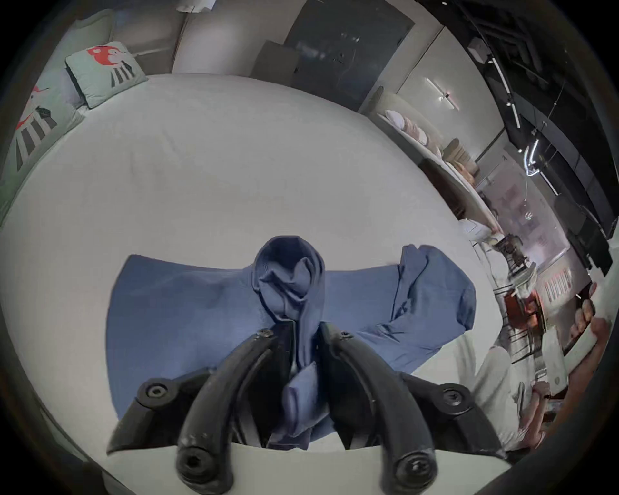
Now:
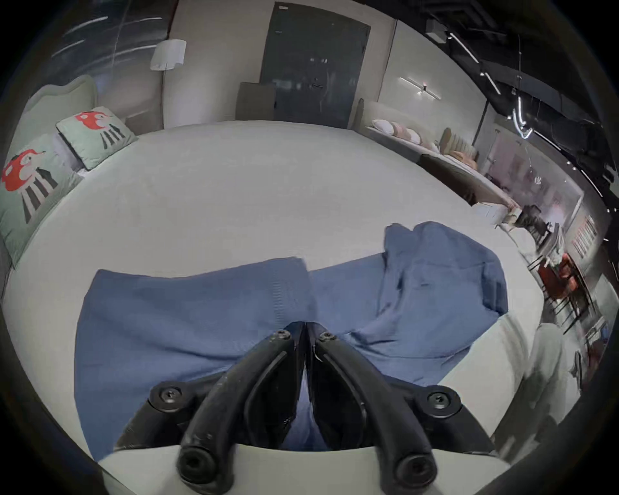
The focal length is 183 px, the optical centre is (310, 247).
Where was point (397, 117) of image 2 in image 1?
[411, 114]
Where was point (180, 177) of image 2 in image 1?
[204, 140]
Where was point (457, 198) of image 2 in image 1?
[449, 212]
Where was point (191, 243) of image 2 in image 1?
[233, 228]
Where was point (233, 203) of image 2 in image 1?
[269, 187]
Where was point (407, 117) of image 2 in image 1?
[421, 116]
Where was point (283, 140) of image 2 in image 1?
[306, 117]
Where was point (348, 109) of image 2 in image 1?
[364, 92]
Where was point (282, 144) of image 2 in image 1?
[305, 121]
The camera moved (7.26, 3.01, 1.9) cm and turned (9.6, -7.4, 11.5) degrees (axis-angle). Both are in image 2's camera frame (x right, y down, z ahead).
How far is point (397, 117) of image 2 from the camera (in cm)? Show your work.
Same point in image 1: (411, 114)
Lens distortion: too large to triangulate
Depth ≈ 234.7 cm
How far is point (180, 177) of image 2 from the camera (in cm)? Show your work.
Same point in image 1: (204, 140)
Lens distortion: too large to triangulate
Depth ≈ 28.3 cm
